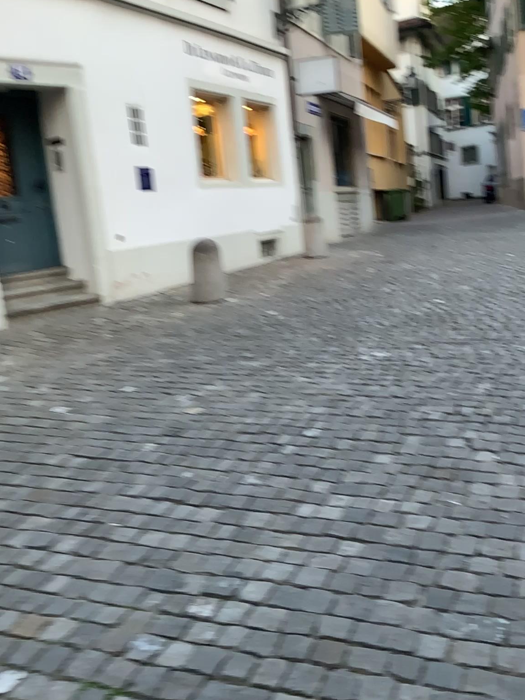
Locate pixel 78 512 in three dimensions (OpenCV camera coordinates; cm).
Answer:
(-74, 66, 302)

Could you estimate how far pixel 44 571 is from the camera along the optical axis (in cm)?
262

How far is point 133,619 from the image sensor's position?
2296mm

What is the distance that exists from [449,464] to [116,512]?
55.6 inches

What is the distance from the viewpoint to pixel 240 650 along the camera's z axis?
82.5 inches

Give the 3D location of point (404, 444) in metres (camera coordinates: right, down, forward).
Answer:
(0.67, 0.44, 3.44)

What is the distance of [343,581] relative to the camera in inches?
93.4

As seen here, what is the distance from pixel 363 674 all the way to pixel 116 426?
2366mm

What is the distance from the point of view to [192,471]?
3.35 meters

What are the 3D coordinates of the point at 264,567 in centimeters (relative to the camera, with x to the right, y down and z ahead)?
(1, 73, 249)

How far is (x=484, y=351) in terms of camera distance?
477cm

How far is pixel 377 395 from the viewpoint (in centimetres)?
414

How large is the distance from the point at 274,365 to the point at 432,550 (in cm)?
260

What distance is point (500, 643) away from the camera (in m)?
2.01

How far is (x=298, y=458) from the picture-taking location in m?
3.41
